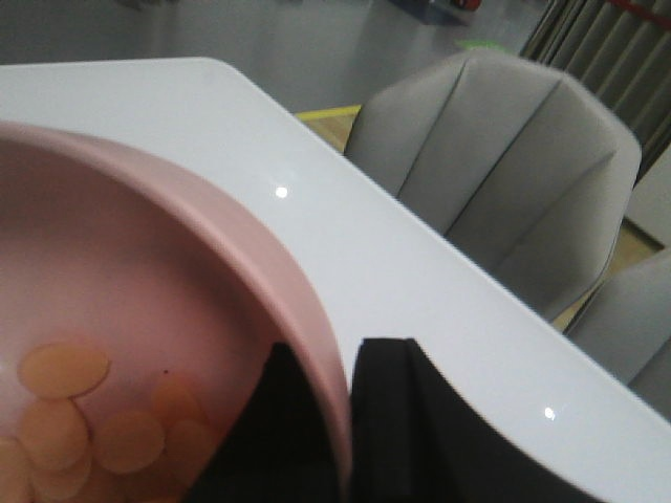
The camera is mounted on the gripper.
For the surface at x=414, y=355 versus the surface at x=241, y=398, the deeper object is the surface at x=241, y=398.
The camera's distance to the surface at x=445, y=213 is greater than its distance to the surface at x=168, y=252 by 843 millimeters.
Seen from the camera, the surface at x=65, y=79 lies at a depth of 677 millimeters.
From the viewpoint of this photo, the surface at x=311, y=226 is 617 millimeters away.
